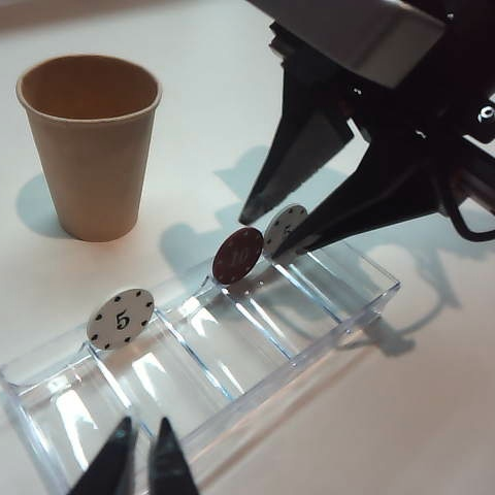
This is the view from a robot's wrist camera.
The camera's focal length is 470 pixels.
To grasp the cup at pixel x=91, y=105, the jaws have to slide left.
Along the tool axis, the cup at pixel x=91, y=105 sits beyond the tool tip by 226 mm.
